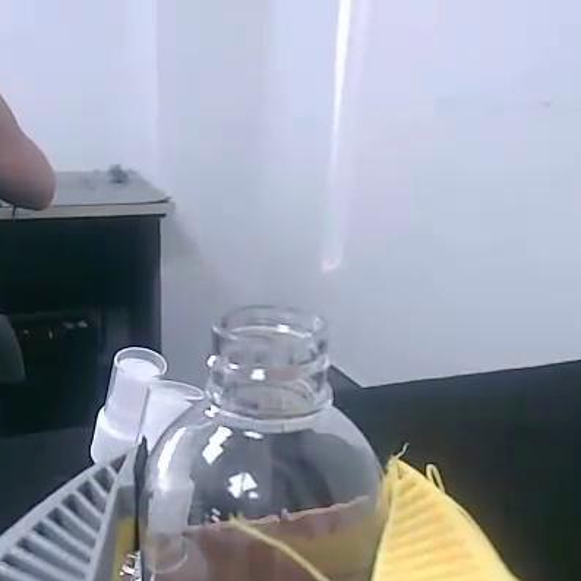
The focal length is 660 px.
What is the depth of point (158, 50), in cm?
193.7
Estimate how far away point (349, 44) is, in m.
1.278
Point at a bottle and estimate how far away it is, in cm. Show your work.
Position in the image: (264, 454)
Endpoints: (142, 504), (382, 504)
Size in pixels = 382 - 142 = 240 px
Physical size: about 4.0 cm
Depth = focal length * physical size / size in pixels = 660 * 4.0 / 240 = 11.0 cm
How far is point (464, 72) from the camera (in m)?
1.038
